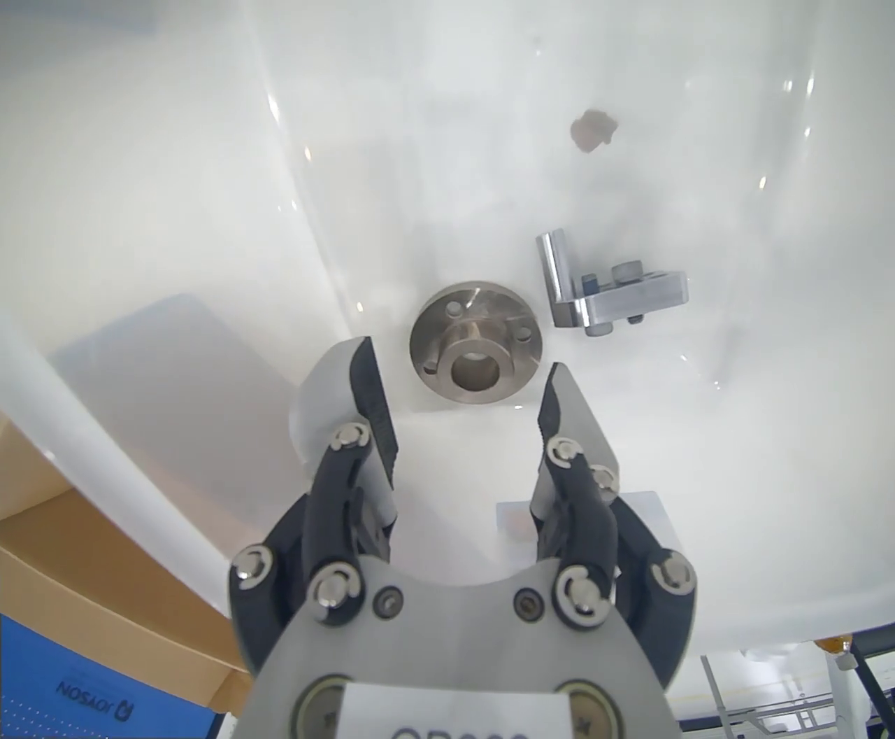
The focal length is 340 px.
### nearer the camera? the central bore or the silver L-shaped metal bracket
the silver L-shaped metal bracket

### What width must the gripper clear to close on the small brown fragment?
0.5 inches

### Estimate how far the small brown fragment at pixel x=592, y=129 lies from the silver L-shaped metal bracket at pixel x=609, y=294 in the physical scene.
2.0 inches

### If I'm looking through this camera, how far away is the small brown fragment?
3.9 inches

